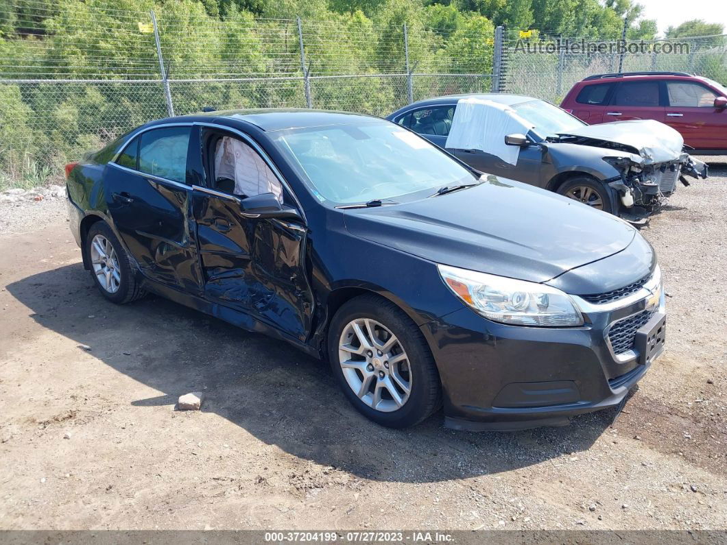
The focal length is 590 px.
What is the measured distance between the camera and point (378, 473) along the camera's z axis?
2980 mm

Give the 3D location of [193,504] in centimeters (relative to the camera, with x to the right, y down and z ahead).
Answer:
(-80, 109, 279)

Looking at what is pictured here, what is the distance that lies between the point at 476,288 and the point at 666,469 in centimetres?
130

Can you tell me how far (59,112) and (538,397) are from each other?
11090 mm

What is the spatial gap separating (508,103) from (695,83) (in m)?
5.37

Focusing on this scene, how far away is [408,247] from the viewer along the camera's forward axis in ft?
10.4

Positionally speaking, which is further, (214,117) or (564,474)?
(214,117)

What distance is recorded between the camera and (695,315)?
4.71 m

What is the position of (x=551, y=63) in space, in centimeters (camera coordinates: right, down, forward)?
(595, -661, 1878)

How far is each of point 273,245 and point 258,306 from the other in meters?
0.47

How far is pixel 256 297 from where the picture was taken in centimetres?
392

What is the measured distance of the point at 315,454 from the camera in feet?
10.3

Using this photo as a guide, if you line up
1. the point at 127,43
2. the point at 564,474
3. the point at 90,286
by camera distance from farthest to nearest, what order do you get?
the point at 127,43 → the point at 90,286 → the point at 564,474

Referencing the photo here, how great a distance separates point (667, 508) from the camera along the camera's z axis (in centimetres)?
269

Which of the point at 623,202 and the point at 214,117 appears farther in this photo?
the point at 623,202

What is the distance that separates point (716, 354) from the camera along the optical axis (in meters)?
4.05

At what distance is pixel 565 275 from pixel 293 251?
5.09ft

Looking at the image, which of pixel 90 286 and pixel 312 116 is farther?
pixel 90 286

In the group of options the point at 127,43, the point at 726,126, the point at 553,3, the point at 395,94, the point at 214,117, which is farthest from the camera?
the point at 553,3

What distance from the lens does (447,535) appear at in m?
2.57

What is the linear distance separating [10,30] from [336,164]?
18073 millimetres

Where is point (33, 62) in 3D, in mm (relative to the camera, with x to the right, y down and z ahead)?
(-7154, -4557, 12899)

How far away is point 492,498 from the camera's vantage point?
279 centimetres
